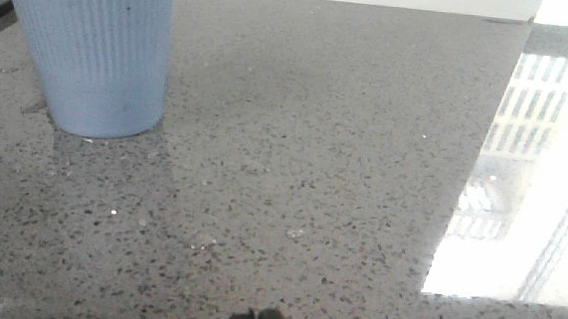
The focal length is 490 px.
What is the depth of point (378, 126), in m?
0.295
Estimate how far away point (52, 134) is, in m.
0.243
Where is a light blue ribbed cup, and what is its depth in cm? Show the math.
Pixel: (93, 53)
Opposite edges: (34, 63), (167, 63)
Size in pixels = 167 - 34 = 133 px
Physical size ≈ 6.1 cm
Distance = focal length · physical size / size in pixels = 490 · 6.1 / 133 = 22.5 cm
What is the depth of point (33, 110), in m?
0.258
